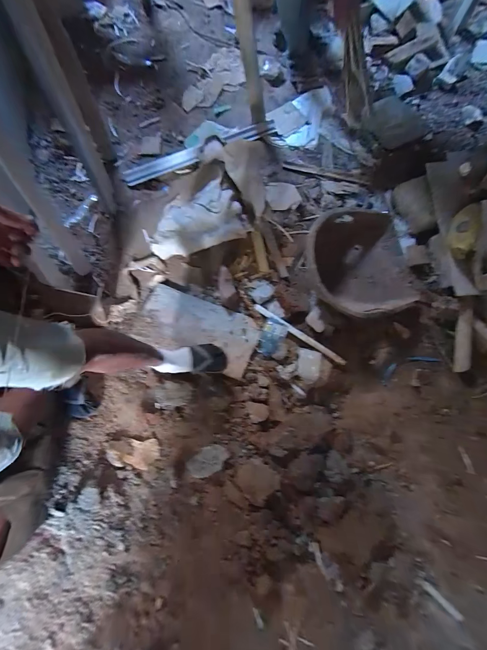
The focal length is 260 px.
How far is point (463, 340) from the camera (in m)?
0.951
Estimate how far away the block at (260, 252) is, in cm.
106.6
